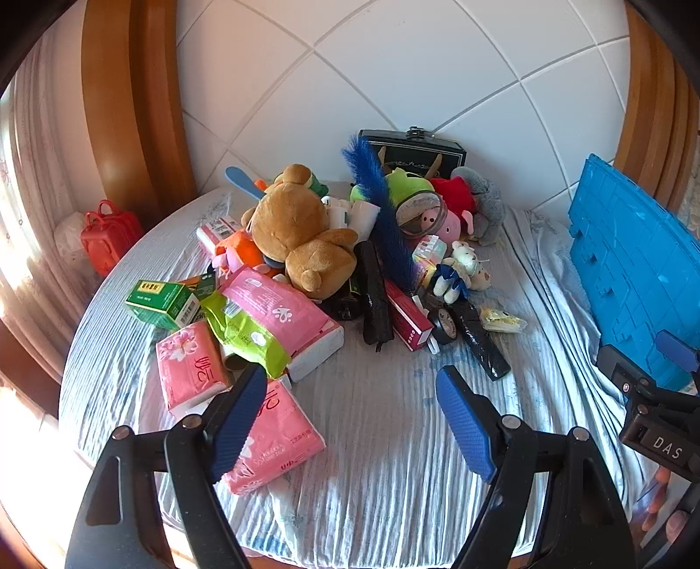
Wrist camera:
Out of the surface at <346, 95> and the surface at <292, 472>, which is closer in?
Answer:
the surface at <292, 472>
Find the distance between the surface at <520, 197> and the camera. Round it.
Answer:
0.67m
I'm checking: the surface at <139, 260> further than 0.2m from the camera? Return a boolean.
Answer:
true
